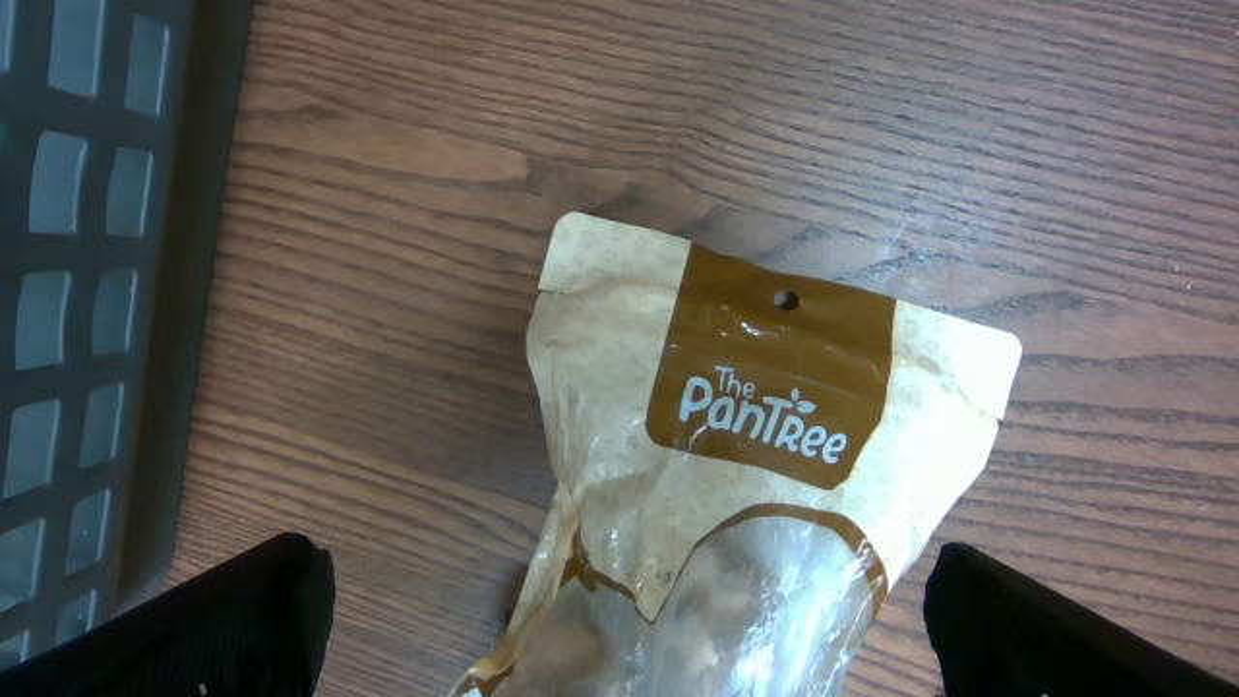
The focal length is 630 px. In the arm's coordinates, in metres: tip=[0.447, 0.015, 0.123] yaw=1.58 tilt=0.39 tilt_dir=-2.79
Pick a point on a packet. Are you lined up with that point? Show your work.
Packet: at (777, 403)
Going straight down, the gripper lands at: (660, 439)
Error right in the picture ≈ 0.033 m
Error up in the picture ≈ 0.011 m
Picture right, in the arm's axes = (cos(yaw), sin(yaw)) = (cos(1.58), sin(1.58)) = (-0.009, 1.000)
Picture up, in the arm's axes = (-sin(yaw), cos(yaw)) = (-1.000, -0.009)
Move = error right · picture right + error up · picture up = 0.033 · (-0.009, 1.000) + 0.011 · (-1.000, -0.009) = (-0.011, 0.033) m
Target = tip + move = (0.447, 0.015) + (-0.011, 0.033) = (0.436, 0.048) m
Distance to move = √((-0.011)² + 0.033²) = 0.035 m
Lined up (within 0.02 m)? 0.035 ≥ 0.02, so no
